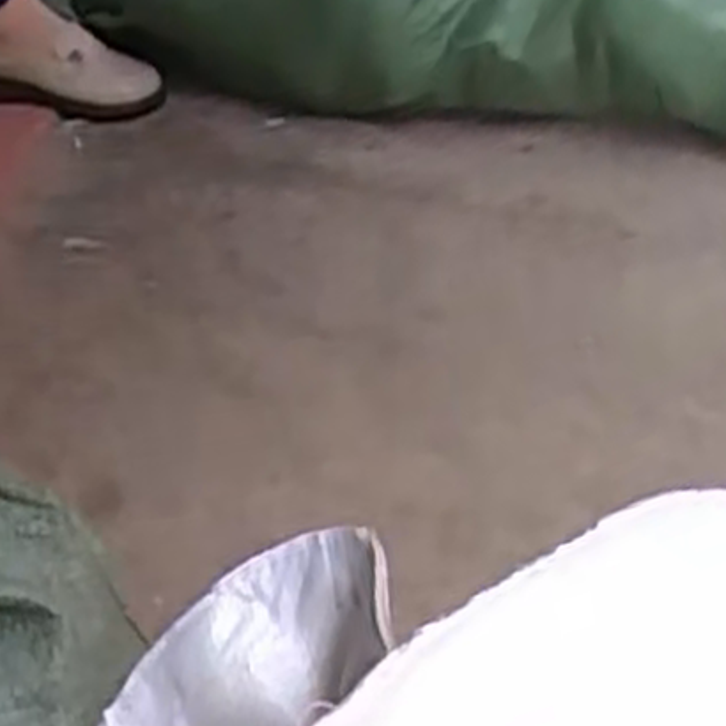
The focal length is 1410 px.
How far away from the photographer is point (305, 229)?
1.424m

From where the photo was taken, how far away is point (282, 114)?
4.963 feet

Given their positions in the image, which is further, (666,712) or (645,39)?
(645,39)

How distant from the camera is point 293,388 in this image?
1.175 metres

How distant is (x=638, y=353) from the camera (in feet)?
3.741

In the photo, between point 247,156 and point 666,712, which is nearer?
point 666,712

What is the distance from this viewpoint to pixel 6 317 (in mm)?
1342

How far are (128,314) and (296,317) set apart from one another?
16.4 cm

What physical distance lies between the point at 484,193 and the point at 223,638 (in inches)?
40.75

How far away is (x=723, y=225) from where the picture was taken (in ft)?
4.692

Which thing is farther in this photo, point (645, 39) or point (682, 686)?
point (645, 39)

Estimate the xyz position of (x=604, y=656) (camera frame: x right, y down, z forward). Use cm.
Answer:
(6.1, 7.3, 34.9)

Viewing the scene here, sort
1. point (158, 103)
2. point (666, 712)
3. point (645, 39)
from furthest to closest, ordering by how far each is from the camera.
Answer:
point (158, 103)
point (645, 39)
point (666, 712)

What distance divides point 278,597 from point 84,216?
100.9cm

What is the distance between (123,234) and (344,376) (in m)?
0.314

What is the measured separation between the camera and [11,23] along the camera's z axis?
1541mm

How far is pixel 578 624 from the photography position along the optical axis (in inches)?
13.59

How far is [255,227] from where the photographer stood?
4.617 ft

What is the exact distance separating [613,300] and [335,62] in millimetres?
465

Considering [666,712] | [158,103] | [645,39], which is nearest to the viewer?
[666,712]

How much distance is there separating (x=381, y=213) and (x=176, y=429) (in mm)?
363

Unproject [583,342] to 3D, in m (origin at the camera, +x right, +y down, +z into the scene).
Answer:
(0.178, -0.016, 1.140)

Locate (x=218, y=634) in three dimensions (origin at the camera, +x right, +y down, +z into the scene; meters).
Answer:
(-0.047, 0.088, 0.450)
